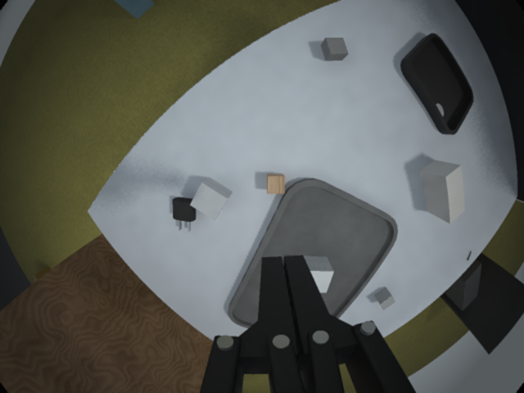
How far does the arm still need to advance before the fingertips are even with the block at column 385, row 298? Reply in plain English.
The approach-axis offset between the TCP and the block at column 385, row 298 is 11.2cm.
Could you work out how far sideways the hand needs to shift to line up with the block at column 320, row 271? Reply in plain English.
The lateral move that lines the hand up with the block at column 320, row 271 is 6.1cm to the right.
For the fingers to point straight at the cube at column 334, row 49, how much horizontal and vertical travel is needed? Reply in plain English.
Relative to where the gripper currently aims, the cube at column 334, row 49 lies 7.1cm to the right and 16.5cm up.
